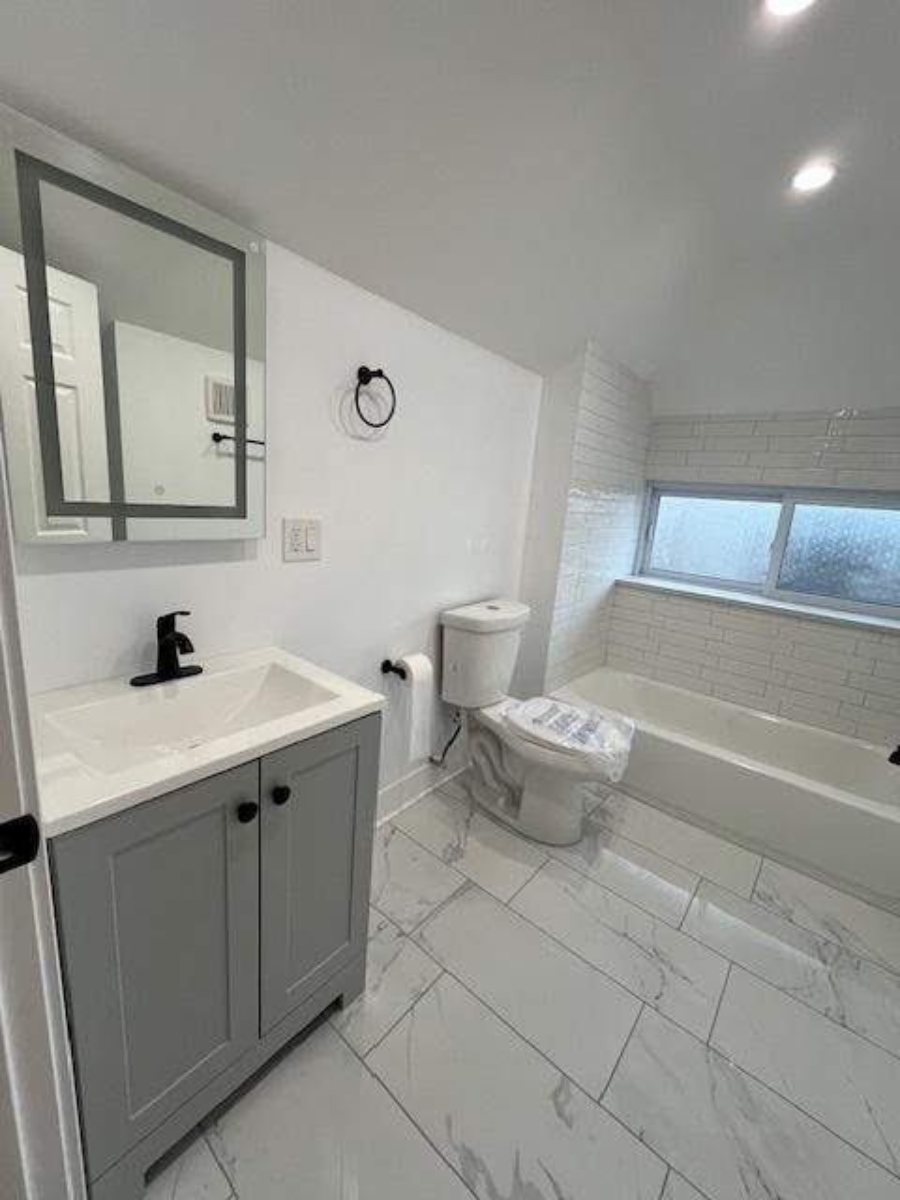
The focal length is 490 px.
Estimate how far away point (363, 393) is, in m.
1.544
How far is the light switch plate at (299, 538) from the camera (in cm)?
148.8
